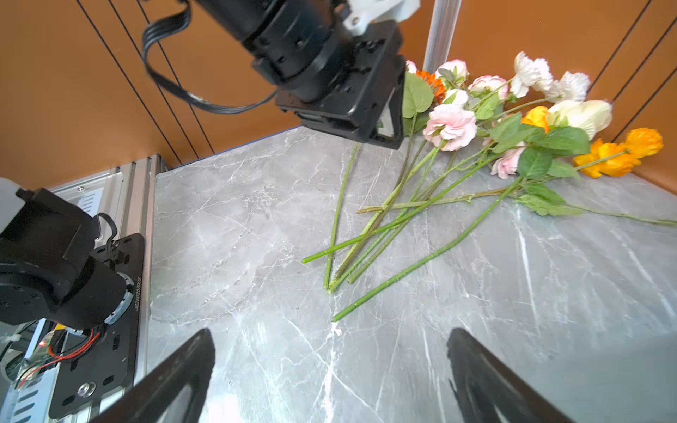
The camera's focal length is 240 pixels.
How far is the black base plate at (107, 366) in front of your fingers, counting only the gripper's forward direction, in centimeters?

Around 9.2cm forward.

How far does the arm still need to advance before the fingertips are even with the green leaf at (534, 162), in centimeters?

28.3cm forward.

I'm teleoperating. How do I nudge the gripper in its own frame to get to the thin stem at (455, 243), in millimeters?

You'd move 167mm right, 96mm down and 194mm forward.

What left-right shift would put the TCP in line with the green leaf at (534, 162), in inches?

Estimate: 12.4in right.

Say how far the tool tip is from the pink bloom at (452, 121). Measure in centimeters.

Looks like 38.6cm.

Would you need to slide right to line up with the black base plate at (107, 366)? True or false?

False.

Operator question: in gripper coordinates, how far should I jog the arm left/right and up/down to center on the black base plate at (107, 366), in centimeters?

You'd move 23.3cm left and 16.8cm down.

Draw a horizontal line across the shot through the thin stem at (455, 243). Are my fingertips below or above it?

In the shot, the fingertips are below the thin stem at (455, 243).

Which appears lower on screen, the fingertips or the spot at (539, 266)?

In the picture, the fingertips appear lower than the spot at (539, 266).

